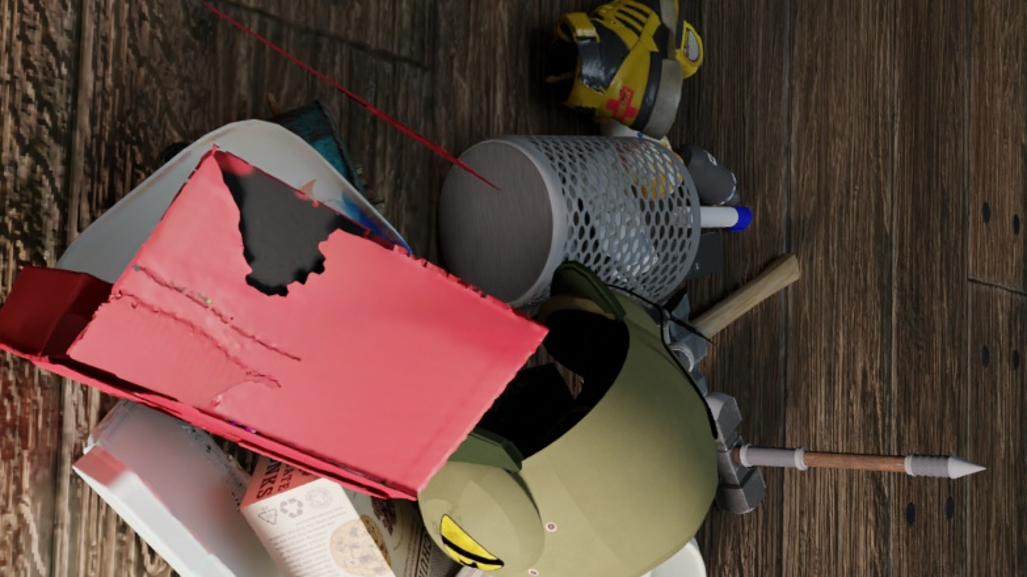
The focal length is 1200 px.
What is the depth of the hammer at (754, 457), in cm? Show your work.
Edge pixels: (705, 399), (977, 473)
Real size across the view ≈ 29.7 cm
Size in pixels = sqrt((977 - 705)^2 + (473 - 399)^2) = 282 px
Distance = focal length * real size / size in pixels = 1200 * 29.7 / 282 = 126.4 cm
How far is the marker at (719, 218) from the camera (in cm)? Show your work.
Edge pixels: (692, 214), (753, 215)
Real size across the view ≈ 7.0 cm
Size in pixels = sqrt((753 - 692)^2 + (215 - 214)^2) = 61 px
Distance = focal length * real size / size in pixels = 1200 * 7.0 / 61 = 137.7 cm
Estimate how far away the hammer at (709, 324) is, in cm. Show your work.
Edge pixels: (673, 355), (798, 259)
Real size across the view ≈ 17.9 cm
Size in pixels = sqrt((798 - 673)^2 + (355 - 259)^2) = 158 px
Distance = focal length * real size / size in pixels = 1200 * 17.9 / 158 = 135.9 cm
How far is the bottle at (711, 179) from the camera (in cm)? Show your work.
Edge pixels: (695, 144), (723, 205)
Real size across the view ≈ 7.4 cm
Size in pixels = sqrt((723 - 695)^2 + (205 - 144)^2) = 67 px
Distance = focal length * real size / size in pixels = 1200 * 7.4 / 67 = 132.5 cm
